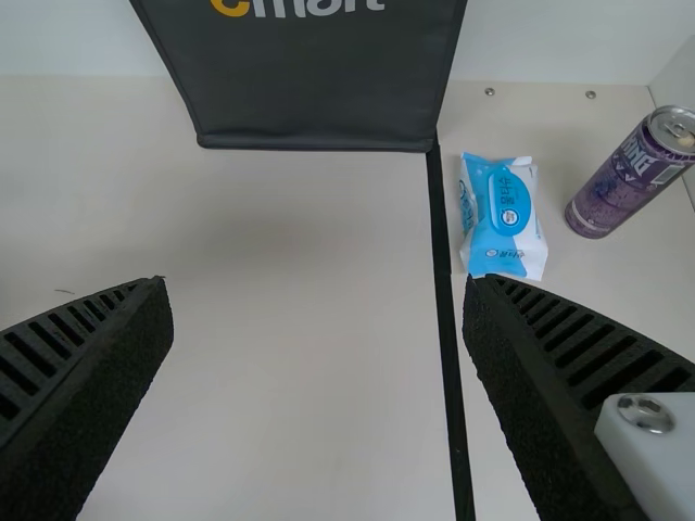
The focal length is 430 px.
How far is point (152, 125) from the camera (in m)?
0.551
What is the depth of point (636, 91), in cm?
59.6
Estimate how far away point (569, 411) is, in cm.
6.8
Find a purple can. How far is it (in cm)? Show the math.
Pixel: (630, 180)
Edges: (616, 150), (654, 197)
Apparent size = √((654 - 616)² + (197 - 150)²) = 60 px
True size ≈ 5.8 cm
Distance from the camera = focal length · true size / apparent size = 430 · 5.8 / 60 = 41.6 cm
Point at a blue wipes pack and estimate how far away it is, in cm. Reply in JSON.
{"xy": [505, 217], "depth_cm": 44.0}
